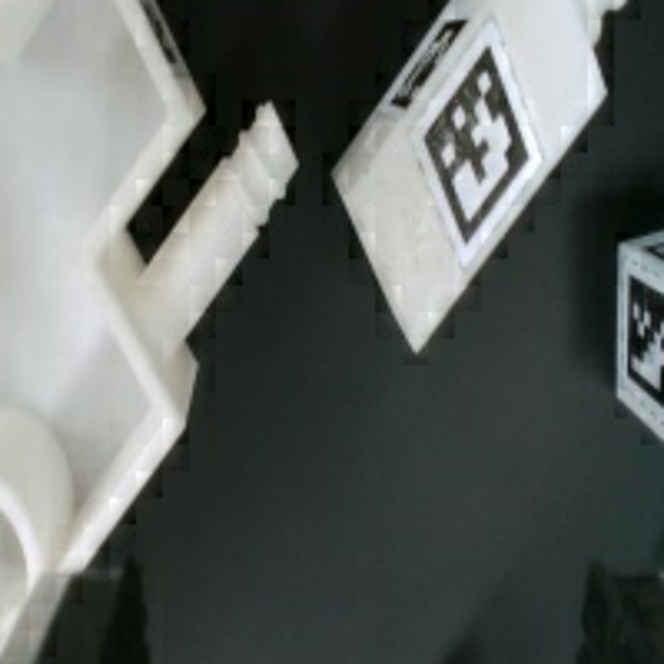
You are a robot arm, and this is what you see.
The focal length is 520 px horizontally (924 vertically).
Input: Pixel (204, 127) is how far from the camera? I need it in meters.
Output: 0.151
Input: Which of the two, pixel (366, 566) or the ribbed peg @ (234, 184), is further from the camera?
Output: pixel (366, 566)
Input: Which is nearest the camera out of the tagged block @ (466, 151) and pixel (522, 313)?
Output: tagged block @ (466, 151)
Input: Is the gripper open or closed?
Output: It looks open.
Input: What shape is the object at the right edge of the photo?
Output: It looks like a cube, only partly in view.
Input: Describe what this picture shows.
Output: White plastic-looking parts, including a tray-like piece with a ridged rod and a flat-faced piece with a black-and-white square marker, lie on a dark surface near a small marked cube, with dark gripper tips at the bottom corners.
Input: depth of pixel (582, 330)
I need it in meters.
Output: 0.176
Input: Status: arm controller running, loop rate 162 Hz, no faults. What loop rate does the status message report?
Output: 162 Hz
